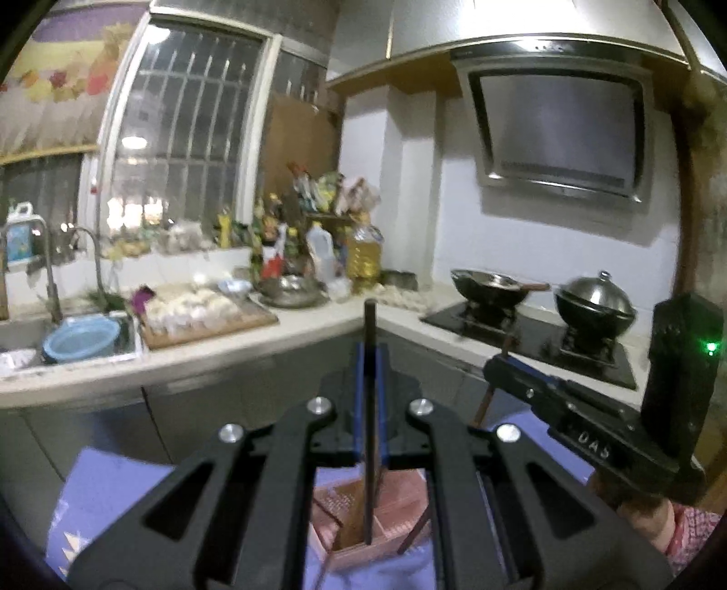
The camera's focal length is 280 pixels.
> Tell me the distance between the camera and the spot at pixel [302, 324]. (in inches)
32 in
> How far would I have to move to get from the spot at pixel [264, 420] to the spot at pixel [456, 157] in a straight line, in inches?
53 in
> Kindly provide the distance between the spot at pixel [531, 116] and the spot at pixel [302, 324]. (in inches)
41 in
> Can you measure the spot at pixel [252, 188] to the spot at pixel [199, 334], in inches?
31 in
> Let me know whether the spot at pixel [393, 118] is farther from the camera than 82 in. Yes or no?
No
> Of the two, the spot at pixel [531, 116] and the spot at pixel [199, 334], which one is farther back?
The spot at pixel [531, 116]
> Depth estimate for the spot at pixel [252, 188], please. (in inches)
45 in
